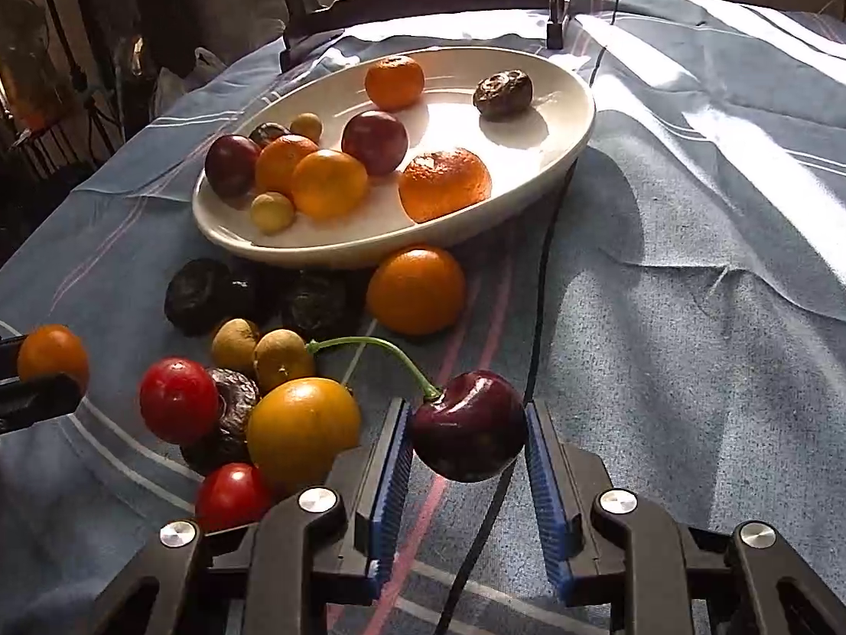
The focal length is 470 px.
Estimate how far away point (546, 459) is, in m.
0.095
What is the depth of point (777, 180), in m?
0.238
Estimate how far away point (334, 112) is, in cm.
34.6
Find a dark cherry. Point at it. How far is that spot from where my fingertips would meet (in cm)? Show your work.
Where the fingertips would meet: at (474, 423), depth ≈ 12.9 cm
Dark cherry: at (469, 425), depth ≈ 10.8 cm
Ahead = object depth - fingertip depth = 10.8 - 12.9 = -2.1 cm
Right of the fingertips ≈ -0.1 cm
Down from the fingertips ≈ -0.5 cm
Straight-line distance = √(ahead² + right² + down²) = √((-2.1)² + (-0.1)² + (-0.5)²) = 2.2 cm
